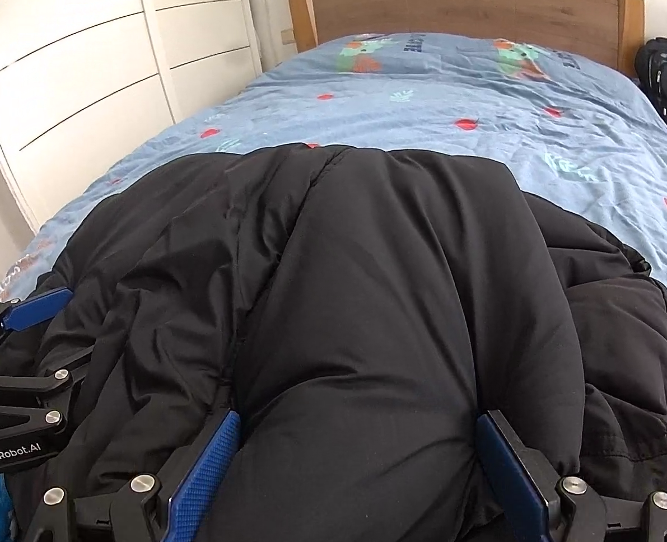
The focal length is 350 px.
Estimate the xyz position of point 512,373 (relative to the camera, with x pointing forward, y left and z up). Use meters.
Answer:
(0.098, -0.059, -0.032)

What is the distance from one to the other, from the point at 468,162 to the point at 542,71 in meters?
0.98

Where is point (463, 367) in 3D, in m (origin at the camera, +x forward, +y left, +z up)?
(0.101, -0.041, -0.030)

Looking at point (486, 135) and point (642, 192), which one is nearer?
point (642, 192)

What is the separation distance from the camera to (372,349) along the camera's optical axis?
0.319 ft

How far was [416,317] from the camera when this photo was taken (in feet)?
0.35

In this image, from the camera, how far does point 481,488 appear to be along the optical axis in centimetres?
7.9

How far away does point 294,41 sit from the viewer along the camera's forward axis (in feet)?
4.78

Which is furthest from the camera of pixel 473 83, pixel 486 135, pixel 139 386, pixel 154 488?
pixel 473 83

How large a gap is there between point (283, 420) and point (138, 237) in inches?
5.71

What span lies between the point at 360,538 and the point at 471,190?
0.465ft

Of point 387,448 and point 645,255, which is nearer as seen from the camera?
point 387,448

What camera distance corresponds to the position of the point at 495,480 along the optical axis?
7.3 cm

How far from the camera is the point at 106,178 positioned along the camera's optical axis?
70.4cm

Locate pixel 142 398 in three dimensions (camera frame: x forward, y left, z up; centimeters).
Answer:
(10.2, 6.9, -4.2)

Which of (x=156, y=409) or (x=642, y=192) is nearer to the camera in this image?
(x=156, y=409)

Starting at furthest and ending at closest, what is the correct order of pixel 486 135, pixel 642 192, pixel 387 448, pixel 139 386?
1. pixel 486 135
2. pixel 642 192
3. pixel 139 386
4. pixel 387 448

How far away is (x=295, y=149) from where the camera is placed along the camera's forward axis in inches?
7.43

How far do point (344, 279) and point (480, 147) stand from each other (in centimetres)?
41.6

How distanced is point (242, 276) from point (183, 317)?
2.8 centimetres

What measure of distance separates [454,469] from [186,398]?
0.09m

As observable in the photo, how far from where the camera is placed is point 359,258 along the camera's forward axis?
4.64 inches

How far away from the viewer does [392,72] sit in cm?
93.9
